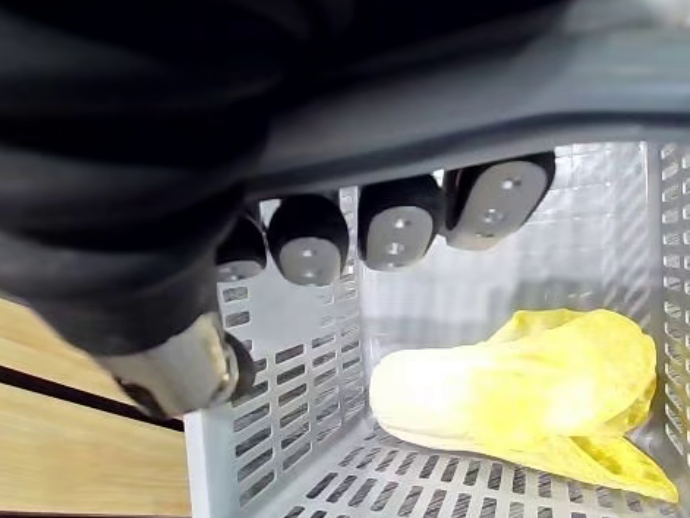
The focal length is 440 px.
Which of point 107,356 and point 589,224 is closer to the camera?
point 107,356

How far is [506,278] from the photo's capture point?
1.116ft

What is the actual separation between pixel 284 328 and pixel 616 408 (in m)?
0.204

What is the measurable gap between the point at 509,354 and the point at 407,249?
0.224 metres

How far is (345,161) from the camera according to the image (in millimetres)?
70

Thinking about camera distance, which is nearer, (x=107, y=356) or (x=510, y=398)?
(x=107, y=356)

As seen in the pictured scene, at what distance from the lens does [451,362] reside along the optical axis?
31.3 cm

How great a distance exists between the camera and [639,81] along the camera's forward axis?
61mm

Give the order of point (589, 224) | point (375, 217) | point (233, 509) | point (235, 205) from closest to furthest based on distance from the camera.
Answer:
point (235, 205)
point (375, 217)
point (233, 509)
point (589, 224)

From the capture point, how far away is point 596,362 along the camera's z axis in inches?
11.06

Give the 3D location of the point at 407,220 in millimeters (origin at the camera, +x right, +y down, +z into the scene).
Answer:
(13, -8, 96)

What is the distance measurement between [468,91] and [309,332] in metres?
0.255

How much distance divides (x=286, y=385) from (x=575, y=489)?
0.180m

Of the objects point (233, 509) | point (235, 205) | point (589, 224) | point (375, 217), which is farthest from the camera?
point (589, 224)

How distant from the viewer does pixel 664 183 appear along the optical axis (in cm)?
28.6

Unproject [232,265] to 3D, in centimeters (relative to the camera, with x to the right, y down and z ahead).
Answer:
(-2.8, 0.2, 10.9)

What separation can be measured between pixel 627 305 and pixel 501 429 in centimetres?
12.0

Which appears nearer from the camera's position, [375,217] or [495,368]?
[375,217]

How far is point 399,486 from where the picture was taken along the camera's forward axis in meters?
0.270

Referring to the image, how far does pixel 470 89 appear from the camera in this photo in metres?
0.063

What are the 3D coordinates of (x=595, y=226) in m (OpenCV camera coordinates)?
(0.169, -0.022, 0.318)

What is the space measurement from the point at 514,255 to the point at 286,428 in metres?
0.205

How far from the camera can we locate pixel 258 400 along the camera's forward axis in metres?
0.253
